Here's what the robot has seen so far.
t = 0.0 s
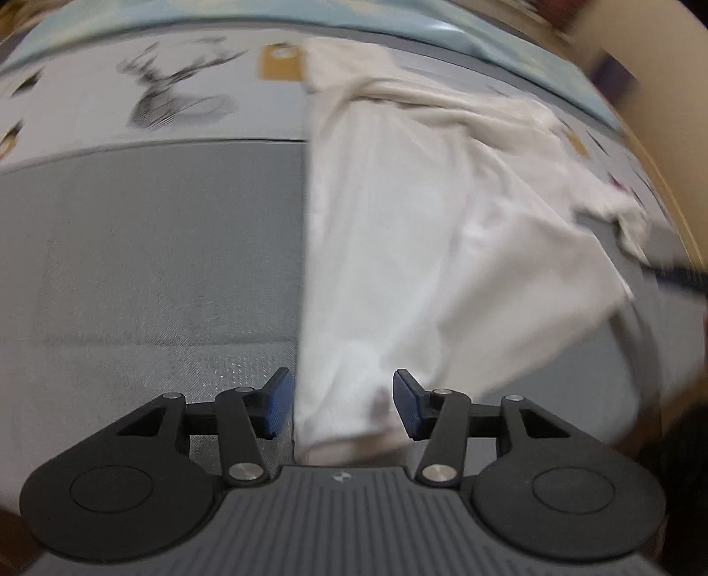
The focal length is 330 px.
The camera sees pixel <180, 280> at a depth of 23.3 cm.
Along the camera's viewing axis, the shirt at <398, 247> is 28.7 cm out.
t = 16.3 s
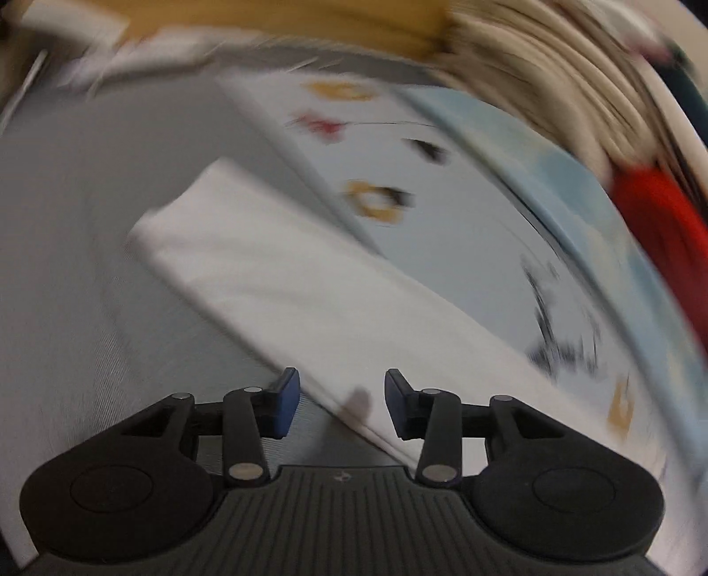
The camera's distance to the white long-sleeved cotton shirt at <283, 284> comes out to 23.1 cm.
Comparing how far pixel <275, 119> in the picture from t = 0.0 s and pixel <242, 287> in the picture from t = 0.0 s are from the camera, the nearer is pixel <242, 287> in the picture from t = 0.0 s.
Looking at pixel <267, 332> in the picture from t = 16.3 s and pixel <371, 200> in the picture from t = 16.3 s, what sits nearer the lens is pixel <267, 332> in the picture from t = 16.3 s.
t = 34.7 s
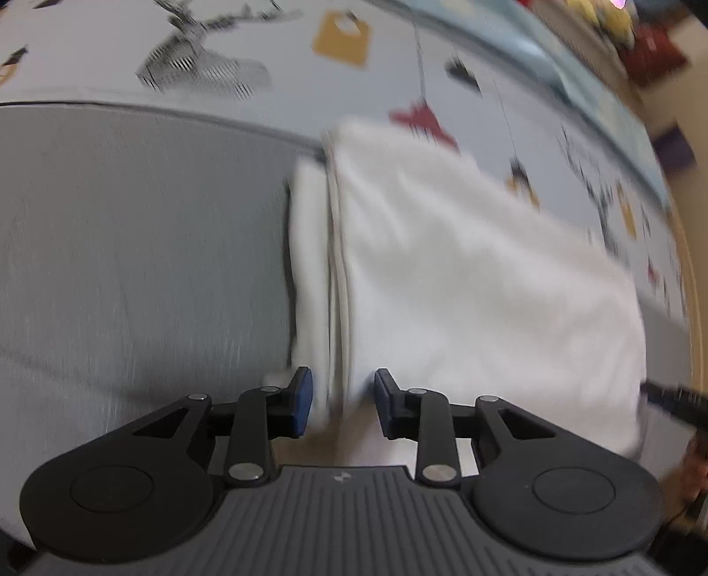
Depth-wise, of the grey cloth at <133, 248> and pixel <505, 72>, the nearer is the grey cloth at <133, 248>.
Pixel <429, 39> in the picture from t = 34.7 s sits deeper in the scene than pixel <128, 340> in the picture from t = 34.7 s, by 19.6 cm.
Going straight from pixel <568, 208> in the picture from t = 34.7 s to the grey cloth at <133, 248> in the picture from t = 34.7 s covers 50.4 cm.
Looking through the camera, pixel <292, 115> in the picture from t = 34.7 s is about 24.6 cm away.
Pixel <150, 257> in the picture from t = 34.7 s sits 18.4 cm from the camera.
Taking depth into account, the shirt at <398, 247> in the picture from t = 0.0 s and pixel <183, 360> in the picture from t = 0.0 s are 20.0 cm apart.
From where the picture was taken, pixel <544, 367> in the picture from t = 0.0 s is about 27.6 cm away.
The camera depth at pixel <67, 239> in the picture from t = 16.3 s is 18.6 cm.
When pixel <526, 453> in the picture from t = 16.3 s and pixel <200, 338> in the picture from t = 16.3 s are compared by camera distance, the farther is pixel <200, 338> in the picture from t = 16.3 s.
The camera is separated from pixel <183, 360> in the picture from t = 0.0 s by 21.0 cm.
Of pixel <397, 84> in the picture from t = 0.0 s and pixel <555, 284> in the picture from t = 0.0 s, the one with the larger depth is pixel <397, 84> in the picture from t = 0.0 s.
